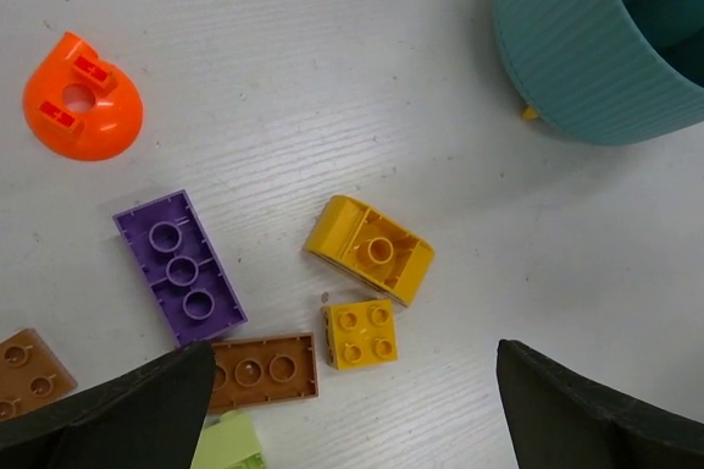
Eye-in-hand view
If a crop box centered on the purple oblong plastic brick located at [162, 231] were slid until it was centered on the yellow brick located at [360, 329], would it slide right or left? Right
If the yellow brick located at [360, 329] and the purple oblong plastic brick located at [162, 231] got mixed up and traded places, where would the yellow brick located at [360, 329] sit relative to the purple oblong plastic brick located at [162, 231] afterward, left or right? Left
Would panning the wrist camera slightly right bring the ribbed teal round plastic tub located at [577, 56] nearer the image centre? Yes
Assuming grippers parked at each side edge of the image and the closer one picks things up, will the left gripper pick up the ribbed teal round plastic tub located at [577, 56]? No
